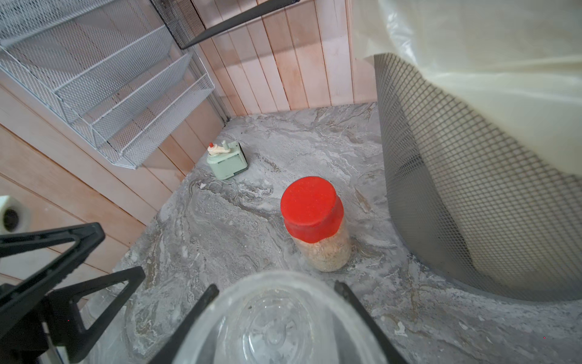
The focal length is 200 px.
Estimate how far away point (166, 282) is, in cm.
40.1
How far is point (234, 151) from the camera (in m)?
0.495
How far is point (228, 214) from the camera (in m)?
0.455
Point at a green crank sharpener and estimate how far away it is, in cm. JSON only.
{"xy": [227, 161], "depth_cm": 49.3}
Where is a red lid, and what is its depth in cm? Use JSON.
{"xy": [312, 207], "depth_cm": 22.3}
